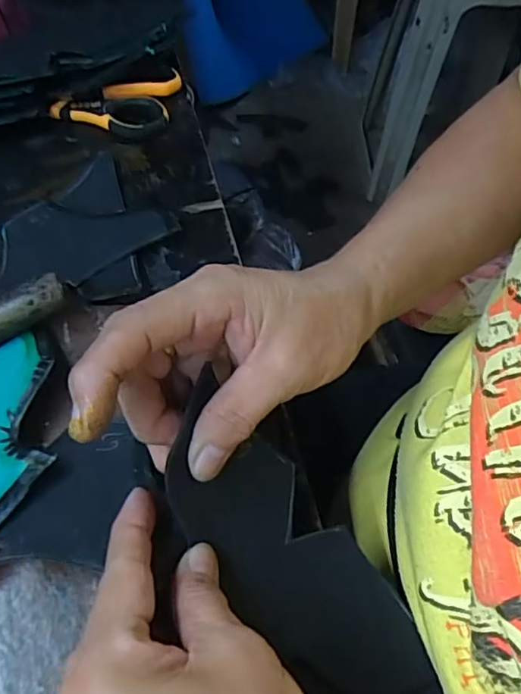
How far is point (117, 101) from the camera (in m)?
0.461
